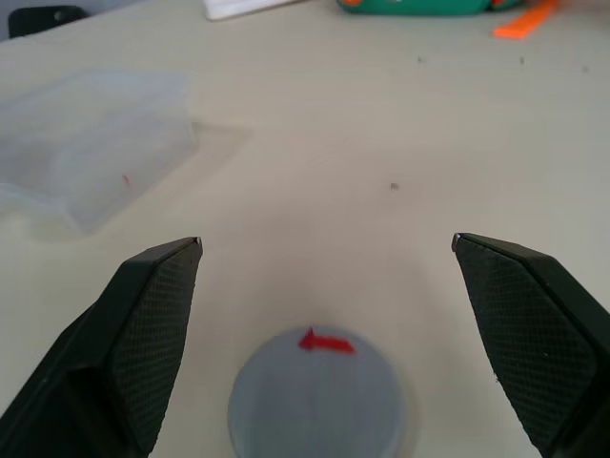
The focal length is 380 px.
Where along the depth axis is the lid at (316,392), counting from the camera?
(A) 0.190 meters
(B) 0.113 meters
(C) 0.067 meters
B
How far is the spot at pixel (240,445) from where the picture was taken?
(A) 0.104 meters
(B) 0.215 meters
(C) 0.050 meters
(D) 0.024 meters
A
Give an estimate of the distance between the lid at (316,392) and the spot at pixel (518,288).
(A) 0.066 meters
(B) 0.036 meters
A
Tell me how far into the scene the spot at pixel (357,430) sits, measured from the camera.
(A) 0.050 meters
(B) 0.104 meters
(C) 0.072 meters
B
